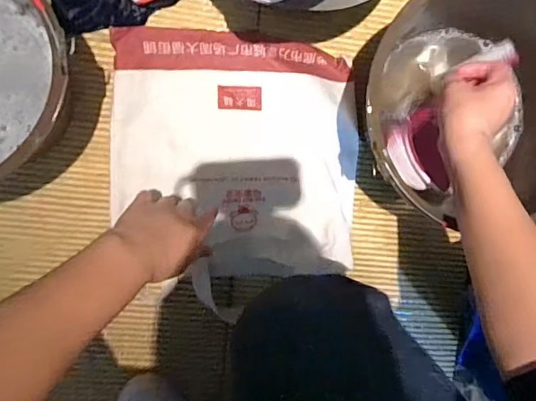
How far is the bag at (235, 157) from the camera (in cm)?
61.5
